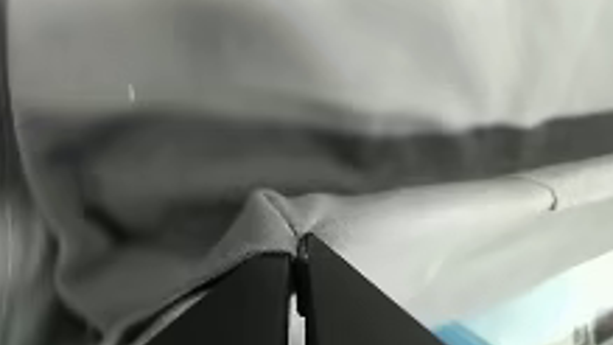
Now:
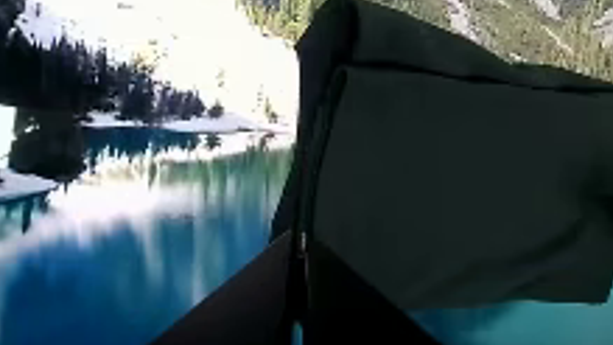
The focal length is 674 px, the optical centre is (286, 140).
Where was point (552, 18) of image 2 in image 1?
out of view
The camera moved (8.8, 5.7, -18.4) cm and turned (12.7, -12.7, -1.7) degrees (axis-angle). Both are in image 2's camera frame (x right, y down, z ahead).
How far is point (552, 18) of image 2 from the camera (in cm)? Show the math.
In image 1: out of view, so can't triangulate
Depth ≈ 57.5 cm
